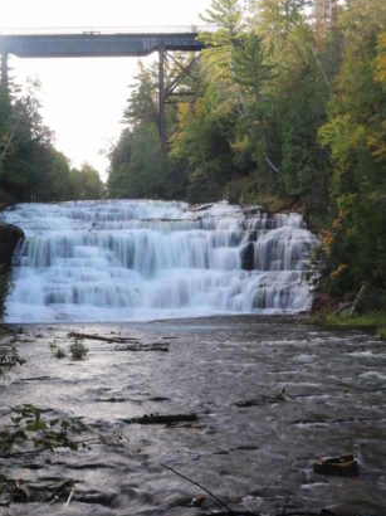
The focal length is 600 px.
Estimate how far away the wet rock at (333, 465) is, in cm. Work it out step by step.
Endpoints: (312, 468), (359, 464)
True size ≈ 34.6 cm
Size in pixels = √((359 − 312)² + (468 − 464)²) = 47 px
Distance = focal length × true size / size in pixels = 600 × 34.6 / 47 = 441.7 cm
